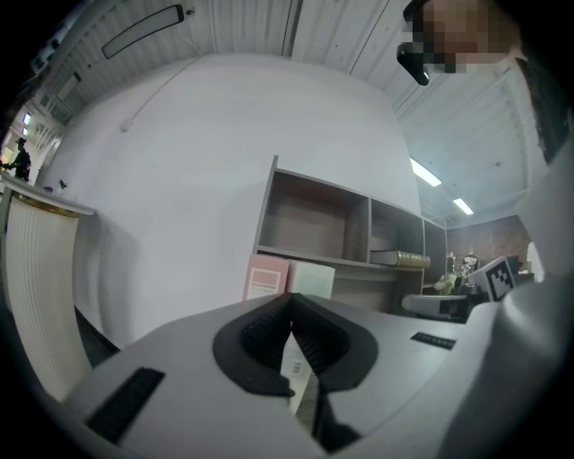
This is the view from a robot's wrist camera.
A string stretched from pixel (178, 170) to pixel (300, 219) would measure 53cm.
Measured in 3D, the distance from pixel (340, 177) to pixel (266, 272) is 53cm.
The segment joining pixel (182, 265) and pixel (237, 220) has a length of 25cm.
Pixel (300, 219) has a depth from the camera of 47cm.
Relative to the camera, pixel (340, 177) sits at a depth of 55cm.
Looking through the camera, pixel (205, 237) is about 42cm away.
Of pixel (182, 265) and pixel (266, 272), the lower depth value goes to pixel (266, 272).
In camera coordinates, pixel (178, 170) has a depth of 44cm.
